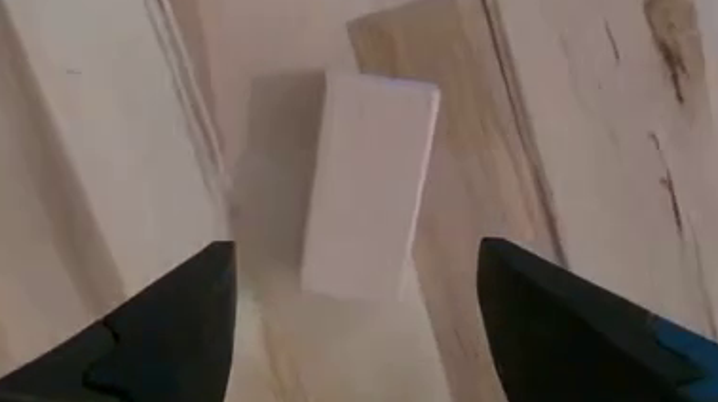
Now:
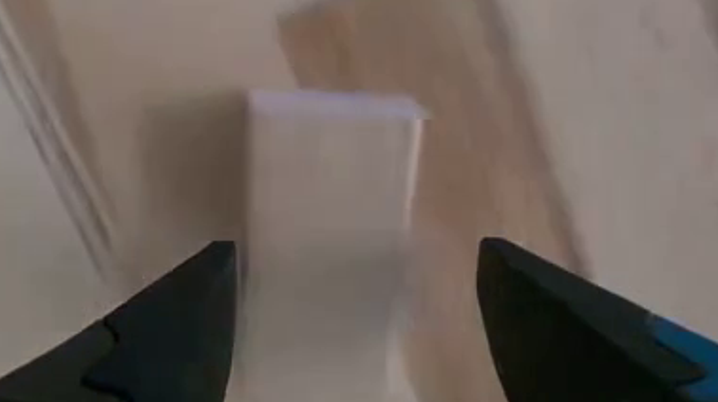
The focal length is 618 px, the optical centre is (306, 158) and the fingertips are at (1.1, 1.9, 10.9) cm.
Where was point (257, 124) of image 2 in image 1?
[328, 95]
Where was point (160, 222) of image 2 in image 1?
[256, 157]
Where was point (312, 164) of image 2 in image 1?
[364, 122]
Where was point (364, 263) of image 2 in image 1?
[392, 195]
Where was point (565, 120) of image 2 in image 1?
[545, 110]
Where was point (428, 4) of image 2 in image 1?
[453, 20]
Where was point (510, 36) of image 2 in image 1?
[508, 47]
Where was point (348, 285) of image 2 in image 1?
[380, 210]
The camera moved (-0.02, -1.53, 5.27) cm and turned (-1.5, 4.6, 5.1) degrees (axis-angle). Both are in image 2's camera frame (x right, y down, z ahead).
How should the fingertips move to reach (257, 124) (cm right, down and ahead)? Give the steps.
In image 1: (328, 95)
Lens distortion: small
Without the rotation = (328, 95) rotated by (1.5, -4.6, -5.1) degrees = (272, 79)
Shift in y = 79 − 124 = -45 px
Pixels from centre = 79 − 158 = -79 px
Depth = (focal length × move down − pixels from centre × move ahead) / shift = (618 × (-1.53) − (-79) × 5.27) / (-45) = (-945.54 − (-416.33)) / (-45) = -529.21 / (-45) = 11.8 cm
Right of the camera = (x − centre x) × depth / focal length = (257 − 306) × 11.8 / 618 = -0.9 cm
Down from the camera = (y − centre y) × depth / focal length = (124 − 158) × 11.8 / 618 = -0.6 cm
Offset = (right, down, depth) − fingertips = (-0.9, -0.6, 11.8) − (1.1, 1.9, 10.9) = (-2.0, -2.5, 0.9) cm
Is that point where the fingertips would close? no
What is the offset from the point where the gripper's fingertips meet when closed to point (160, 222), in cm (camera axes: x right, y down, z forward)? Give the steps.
In image 1: (256, 157)
Lens distortion: small
Without the rotation = (256, 157) rotated by (1.5, -4.6, -5.1) degrees = (205, 147)
Shift in y = 147 − 222 = -75 px
Pixels from centre = 147 − 158 = -11 px
Depth = (focal length × move down − pixels from centre × move ahead) / shift = (618 × (-1.53) − (-11) × 5.27) / (-75) = (-945.54 − (-57.97)) / (-75) = -887.57 / (-75) = 11.8 cm
Right of the camera = (x − centre x) × depth / focal length = (160 − 306) × 11.8 / 618 = -2.8 cm
Down from the camera = (y − centre y) × depth / focal length = (222 − 158) × 11.8 / 618 = 1.2 cm
Offset = (right, down, depth) − fingertips = (-2.8, 1.2, 11.8) − (1.1, 1.9, 10.9) = (-3.9, -0.7, 0.9) cm
Is that point where the fingertips would close? maybe
